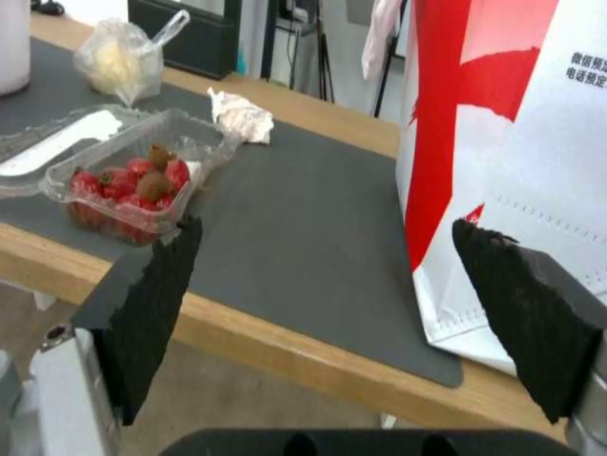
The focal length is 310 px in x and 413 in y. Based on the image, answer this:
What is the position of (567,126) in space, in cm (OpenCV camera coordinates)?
(14.9, -4.3, 17.3)

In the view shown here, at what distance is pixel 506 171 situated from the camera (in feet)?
0.629

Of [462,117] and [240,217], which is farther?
[240,217]

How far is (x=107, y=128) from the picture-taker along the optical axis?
343 mm

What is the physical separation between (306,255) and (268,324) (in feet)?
0.270

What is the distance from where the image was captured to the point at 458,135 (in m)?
0.213

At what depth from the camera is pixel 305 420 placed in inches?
40.69

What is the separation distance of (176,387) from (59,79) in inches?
30.06

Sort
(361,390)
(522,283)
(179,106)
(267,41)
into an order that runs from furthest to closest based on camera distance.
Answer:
1. (267,41)
2. (179,106)
3. (361,390)
4. (522,283)

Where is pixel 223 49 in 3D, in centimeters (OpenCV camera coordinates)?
(-18.6, -30.7, 70.3)

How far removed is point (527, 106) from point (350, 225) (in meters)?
0.206

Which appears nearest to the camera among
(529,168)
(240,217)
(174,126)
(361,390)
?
(529,168)

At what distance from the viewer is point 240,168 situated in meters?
0.394

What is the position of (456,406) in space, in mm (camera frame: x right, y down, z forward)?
(111, 98, 222)

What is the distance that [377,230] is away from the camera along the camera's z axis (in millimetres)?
371

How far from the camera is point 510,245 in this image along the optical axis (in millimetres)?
100

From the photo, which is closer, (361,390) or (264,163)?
(361,390)

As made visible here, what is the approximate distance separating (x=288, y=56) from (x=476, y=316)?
180.6 cm

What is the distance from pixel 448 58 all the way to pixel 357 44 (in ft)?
10.237

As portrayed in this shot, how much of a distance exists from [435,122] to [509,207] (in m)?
0.070

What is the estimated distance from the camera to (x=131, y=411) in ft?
0.250

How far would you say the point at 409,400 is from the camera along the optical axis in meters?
0.223

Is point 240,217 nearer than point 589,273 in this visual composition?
No
